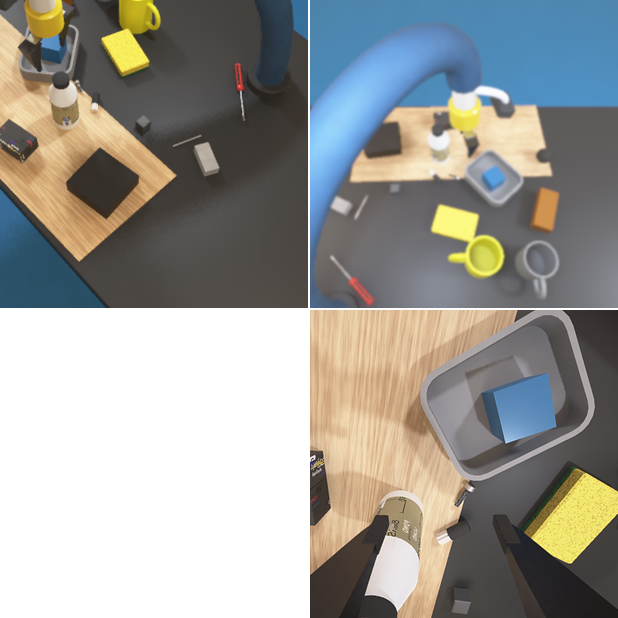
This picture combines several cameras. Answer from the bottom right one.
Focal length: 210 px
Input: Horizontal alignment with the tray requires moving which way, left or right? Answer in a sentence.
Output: Compared with the jaws, the tray is off to the right.
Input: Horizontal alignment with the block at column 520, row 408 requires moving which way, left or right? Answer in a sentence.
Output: Compared with the jaws, the block at column 520, row 408 is off to the right.
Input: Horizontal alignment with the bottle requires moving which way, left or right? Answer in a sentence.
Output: Compared with the jaws, the bottle is off to the left.
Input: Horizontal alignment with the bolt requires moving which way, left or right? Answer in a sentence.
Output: Compared with the jaws, the bolt is off to the right.
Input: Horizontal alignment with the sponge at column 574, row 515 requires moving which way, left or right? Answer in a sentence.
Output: Compared with the jaws, the sponge at column 574, row 515 is off to the right.
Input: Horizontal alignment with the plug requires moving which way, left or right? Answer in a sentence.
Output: Compared with the jaws, the plug is off to the right.
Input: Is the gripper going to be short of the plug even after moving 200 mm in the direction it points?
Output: no
